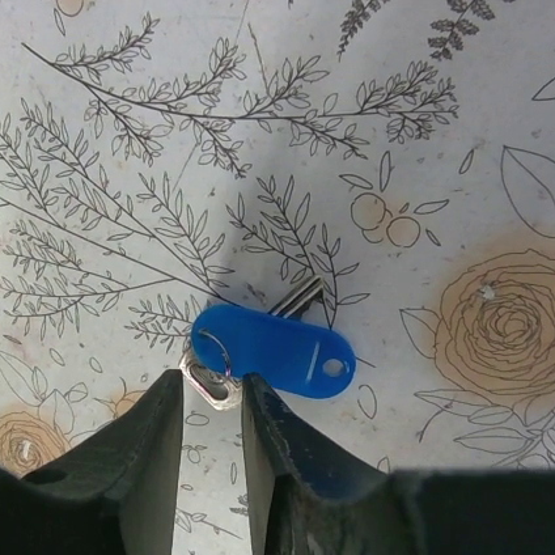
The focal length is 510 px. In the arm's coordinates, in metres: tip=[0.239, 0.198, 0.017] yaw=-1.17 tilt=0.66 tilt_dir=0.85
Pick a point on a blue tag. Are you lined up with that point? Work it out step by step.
Blue tag: pixel (301, 360)
Going straight down, the gripper lands at: (218, 376)
Offset right in the image ~ 0.025 m
Offset up in the image ~ 0.008 m
Image right, in the arm's axes = (cos(yaw), sin(yaw)) = (cos(-1.17), sin(-1.17)) = (0.390, -0.921)
Image up, in the arm's axes = (-sin(yaw), cos(yaw)) = (0.921, 0.390)
Move = offset right * image right + offset up * image up = 0.025 * (0.390, -0.921) + 0.008 * (0.921, 0.390) = (0.017, -0.020) m
Goal = tip + move = (0.239, 0.198) + (0.017, -0.020) = (0.256, 0.178) m
Distance to move = sqrt(0.017**2 + (-0.020)**2) = 0.026 m
Lined up (within 0.02 m)? 0.026 >= 0.02, so no
